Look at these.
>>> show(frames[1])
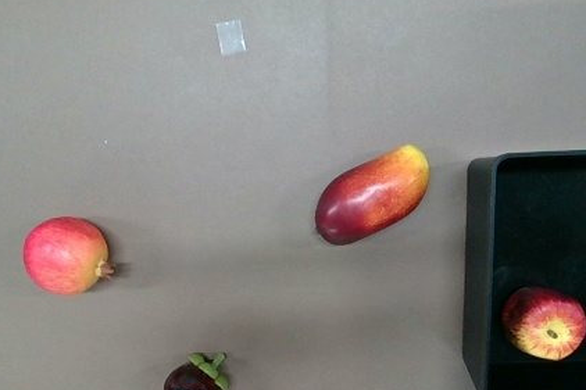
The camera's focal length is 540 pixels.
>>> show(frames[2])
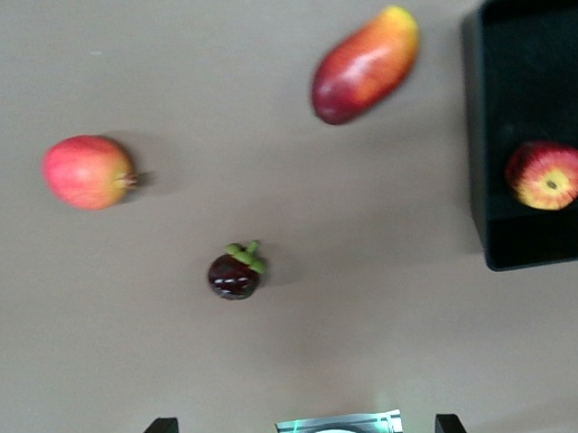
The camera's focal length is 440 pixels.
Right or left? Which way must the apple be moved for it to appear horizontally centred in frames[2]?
left
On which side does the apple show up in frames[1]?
right
